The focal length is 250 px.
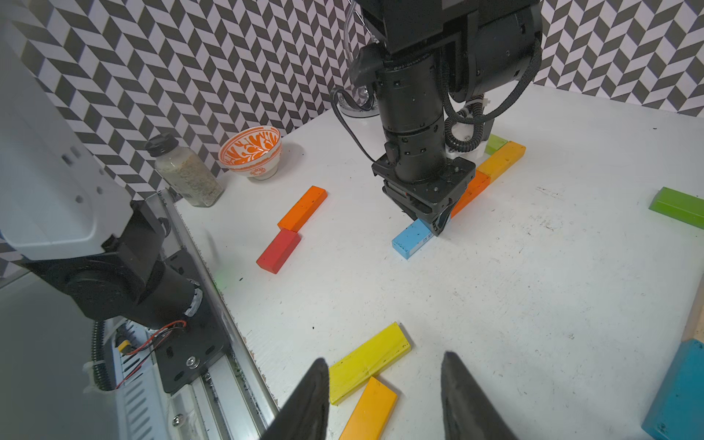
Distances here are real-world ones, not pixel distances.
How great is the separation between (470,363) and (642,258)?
231 mm

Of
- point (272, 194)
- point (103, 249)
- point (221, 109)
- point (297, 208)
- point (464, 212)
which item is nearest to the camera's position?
point (103, 249)

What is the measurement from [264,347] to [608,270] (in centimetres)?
39.0

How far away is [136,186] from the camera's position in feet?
1.580

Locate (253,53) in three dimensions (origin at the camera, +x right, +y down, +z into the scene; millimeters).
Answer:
(-233, -339, 511)

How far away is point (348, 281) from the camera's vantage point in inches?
12.23

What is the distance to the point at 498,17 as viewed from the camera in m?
0.184

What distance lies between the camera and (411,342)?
0.257 meters

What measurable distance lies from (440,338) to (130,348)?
0.348 meters

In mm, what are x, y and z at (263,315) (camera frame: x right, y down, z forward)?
(-124, 99, 299)

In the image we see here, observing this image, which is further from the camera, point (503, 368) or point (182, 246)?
point (182, 246)

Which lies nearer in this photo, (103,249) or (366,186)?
(103,249)

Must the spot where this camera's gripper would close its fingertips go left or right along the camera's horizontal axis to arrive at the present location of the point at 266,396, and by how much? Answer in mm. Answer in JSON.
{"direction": "left", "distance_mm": 105}

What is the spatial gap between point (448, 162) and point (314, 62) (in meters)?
0.509

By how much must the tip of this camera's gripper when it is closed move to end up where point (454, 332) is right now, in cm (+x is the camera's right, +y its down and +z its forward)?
(8.7, 5.0, 16.2)

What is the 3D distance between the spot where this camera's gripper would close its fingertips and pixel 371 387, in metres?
0.161

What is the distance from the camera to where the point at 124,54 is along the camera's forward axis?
0.402 metres

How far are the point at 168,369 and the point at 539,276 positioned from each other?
1.386 feet

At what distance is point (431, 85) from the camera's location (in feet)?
0.646

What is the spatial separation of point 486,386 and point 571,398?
0.222 ft

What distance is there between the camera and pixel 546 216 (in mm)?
328

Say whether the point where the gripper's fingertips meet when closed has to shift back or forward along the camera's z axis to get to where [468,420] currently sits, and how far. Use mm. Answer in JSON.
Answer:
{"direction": "back", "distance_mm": 31}

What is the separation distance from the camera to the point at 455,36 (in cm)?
18.2

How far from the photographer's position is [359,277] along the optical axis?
311 millimetres

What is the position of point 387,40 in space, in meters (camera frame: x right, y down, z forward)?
(0.015, -0.120, 0.169)

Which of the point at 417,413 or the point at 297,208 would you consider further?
the point at 297,208

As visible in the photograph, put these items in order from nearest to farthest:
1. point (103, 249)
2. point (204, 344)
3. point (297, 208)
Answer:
point (103, 249) → point (204, 344) → point (297, 208)
